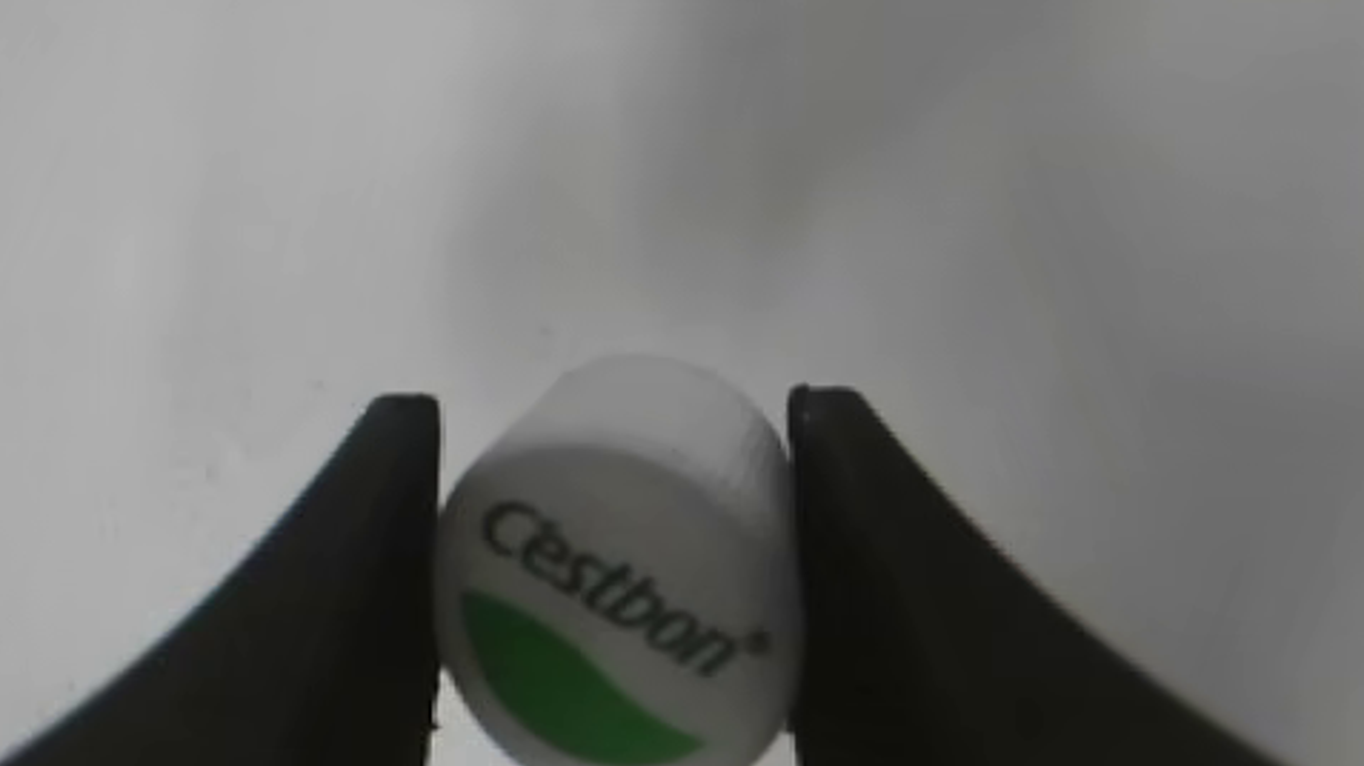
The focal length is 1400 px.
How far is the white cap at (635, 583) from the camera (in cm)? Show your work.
Real span ≈ 2.7 cm
Edges: (436, 583), (796, 583)
Span in pixels = 796 - 436 = 360 px
Depth = focal length × real span / span in pixels = 1400 × 2.7 / 360 = 10.5 cm
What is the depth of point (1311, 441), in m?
0.157
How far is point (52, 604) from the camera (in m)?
0.168
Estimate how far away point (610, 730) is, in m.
0.102
